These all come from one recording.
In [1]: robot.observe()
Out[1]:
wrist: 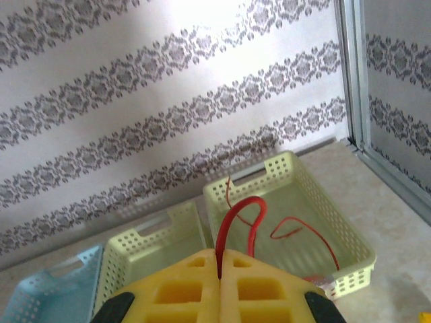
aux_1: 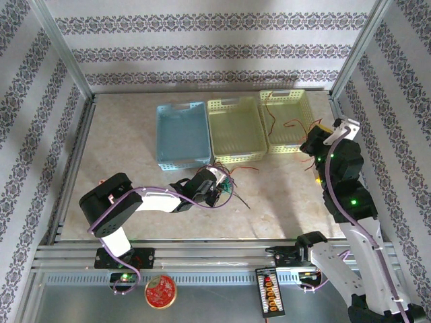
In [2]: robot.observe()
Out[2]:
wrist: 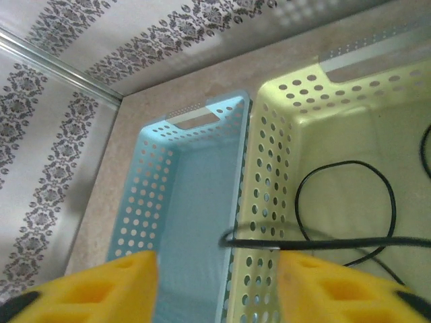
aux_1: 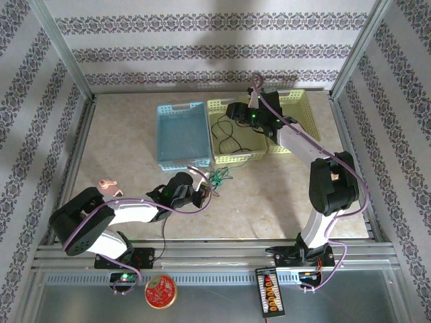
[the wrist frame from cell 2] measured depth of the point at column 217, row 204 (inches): 14.2
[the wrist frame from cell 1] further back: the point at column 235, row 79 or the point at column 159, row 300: point at column 235, row 79
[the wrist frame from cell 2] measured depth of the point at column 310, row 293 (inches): 2.6
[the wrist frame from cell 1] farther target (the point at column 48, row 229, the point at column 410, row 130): point at column 48, row 229
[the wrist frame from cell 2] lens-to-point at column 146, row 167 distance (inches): 16.0
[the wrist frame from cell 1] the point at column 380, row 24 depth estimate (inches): 18.1
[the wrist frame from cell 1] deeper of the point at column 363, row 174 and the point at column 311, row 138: point at column 311, row 138
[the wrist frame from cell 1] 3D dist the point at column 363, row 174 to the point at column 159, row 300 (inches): 23.0
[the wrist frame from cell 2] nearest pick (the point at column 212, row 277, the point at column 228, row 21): point at column 212, row 277
